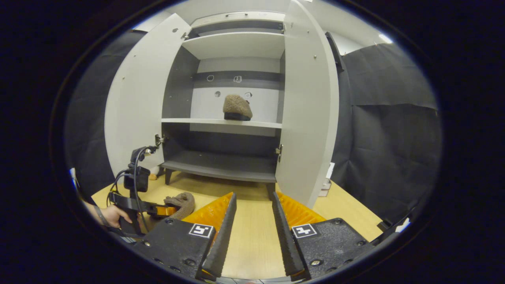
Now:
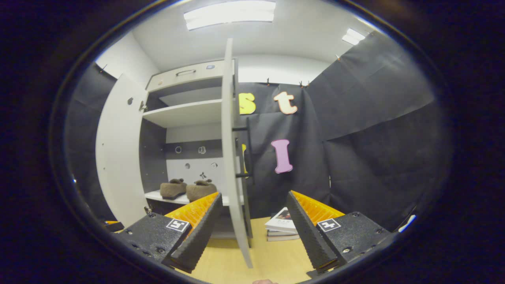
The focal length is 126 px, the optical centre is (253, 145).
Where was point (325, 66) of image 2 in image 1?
[360, 46]
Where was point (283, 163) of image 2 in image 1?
hidden
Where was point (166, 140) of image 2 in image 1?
[197, 70]
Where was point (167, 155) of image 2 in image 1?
[196, 84]
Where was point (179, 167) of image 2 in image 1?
[207, 95]
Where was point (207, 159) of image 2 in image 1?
[242, 88]
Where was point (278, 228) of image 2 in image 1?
hidden
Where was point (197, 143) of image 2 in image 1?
[233, 73]
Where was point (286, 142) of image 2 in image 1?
hidden
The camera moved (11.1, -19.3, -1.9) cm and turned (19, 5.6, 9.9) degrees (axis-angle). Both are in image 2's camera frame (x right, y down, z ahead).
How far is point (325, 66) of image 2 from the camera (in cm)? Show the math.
In image 1: (360, 46)
Lens distortion: too large to triangulate
Estimated depth ≈ 188.2 cm
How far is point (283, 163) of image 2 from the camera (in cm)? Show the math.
In image 1: hidden, so can't triangulate
Estimated depth ≈ 98.3 cm
